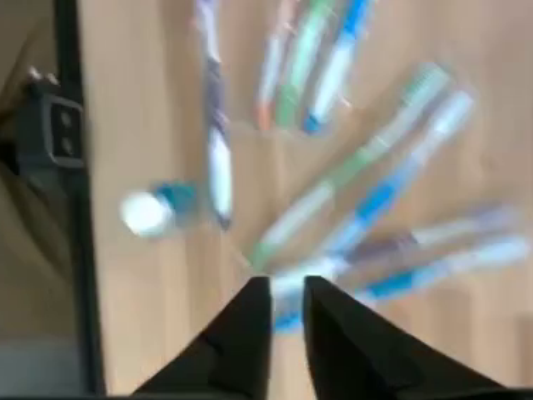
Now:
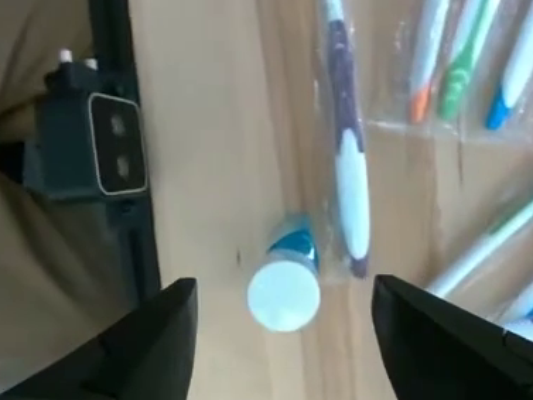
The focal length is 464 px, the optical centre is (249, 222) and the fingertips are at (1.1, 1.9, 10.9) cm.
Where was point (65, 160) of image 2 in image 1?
[29, 139]
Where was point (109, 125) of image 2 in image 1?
[60, 118]
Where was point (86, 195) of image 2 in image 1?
[43, 163]
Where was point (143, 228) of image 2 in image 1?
[83, 190]
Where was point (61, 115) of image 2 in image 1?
[29, 111]
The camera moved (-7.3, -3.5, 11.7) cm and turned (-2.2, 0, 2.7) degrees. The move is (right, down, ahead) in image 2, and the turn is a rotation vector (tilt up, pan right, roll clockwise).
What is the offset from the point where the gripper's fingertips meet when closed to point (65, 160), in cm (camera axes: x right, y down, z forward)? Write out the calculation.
In image 1: (29, 139)
Lens distortion: small
Corrected for the turn = (29, 139) rotated by (2.2, 0, -2.7) degrees = (23, 131)
Parallax in x = 23 - 65 = -42 px
Pixels from centre = 23 - 249 = -226 px
Depth = (focal length * move right - pixels from centre * move ahead) / parallax = (464 * (-7.3) - (-226) * 11.7) / (-42) = (-3387.2 - (-2644.2)) / (-42) = -743 / (-42) = 17.7 cm
Right of the camera = (x - centre x) * depth / focal length = (65 - 249) * 17.7 / 464 = -7.0 cm
Down from the camera = (y - centre y) * depth / focal length = (160 - 222) * 17.7 / 464 = -2.4 cm
Offset = (right, down, depth) - fingertips = (-7.0, -2.4, 17.7) - (1.1, 1.9, 10.9) = (-8.1, -4.3, 6.8) cm
Between the fingers? no
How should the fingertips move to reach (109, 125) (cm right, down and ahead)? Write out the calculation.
In image 1: (60, 118)
Lens distortion: small
Corrected for the turn = (60, 118) rotated by (2.2, 0, -2.7) degrees = (53, 108)
Parallax in x = 53 - 109 = -56 px
Pixels from centre = 53 - 249 = -196 px
Depth = (focal length * move right - pixels from centre * move ahead) / parallax = (464 * (-7.3) - (-196) * 11.7) / (-56) = (-3387.2 - (-2293.2)) / (-56) = -1094 / (-56) = 19.5 cm
Right of the camera = (x - centre x) * depth / focal length = (109 - 249) * 19.5 / 464 = -5.9 cm
Down from the camera = (y - centre y) * depth / focal length = (125 - 222) * 19.5 / 464 = -4.1 cm
Offset = (right, down, depth) - fingertips = (-5.9, -4.1, 19.5) - (1.1, 1.9, 10.9) = (-7.0, -6.0, 8.6) cm
Between the fingers? no
